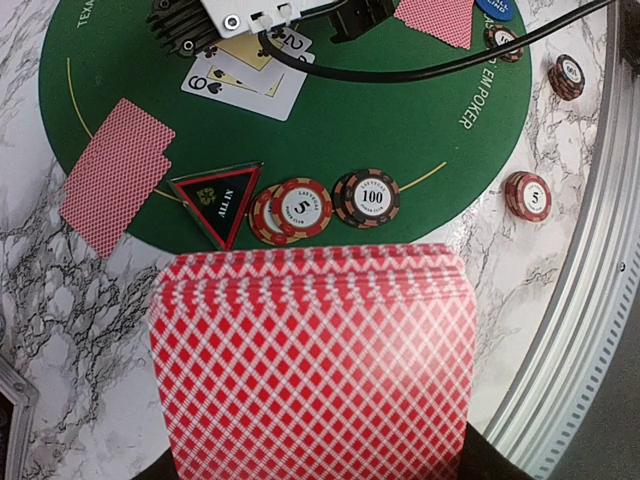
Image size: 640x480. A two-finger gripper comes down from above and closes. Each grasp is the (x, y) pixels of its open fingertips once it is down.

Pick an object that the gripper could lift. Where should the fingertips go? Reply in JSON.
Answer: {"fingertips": [[514, 158], [532, 235]]}

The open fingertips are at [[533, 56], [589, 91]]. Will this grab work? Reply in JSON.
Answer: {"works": true}

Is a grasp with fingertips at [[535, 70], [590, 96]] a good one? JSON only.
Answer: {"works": true}

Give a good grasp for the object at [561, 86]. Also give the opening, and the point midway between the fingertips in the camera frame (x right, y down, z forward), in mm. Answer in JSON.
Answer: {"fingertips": [[546, 52], [580, 106]], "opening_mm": 66, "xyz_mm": [244, -172, 257]}

